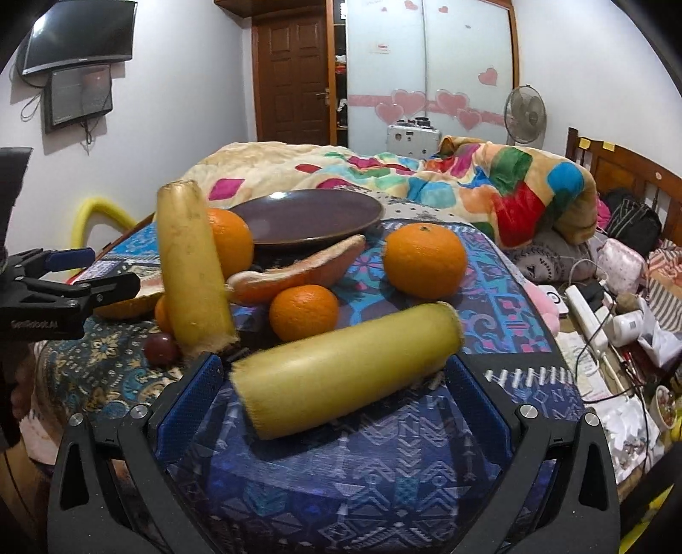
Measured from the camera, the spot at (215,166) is 70.0 centimetres away.
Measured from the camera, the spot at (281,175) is 61.2 centimetres away.
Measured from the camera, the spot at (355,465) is 8.8 centimetres away.
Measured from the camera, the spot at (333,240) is 22.2 centimetres away.
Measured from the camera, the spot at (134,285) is 14.4 centimetres away.
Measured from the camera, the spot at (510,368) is 12.2 centimetres away.
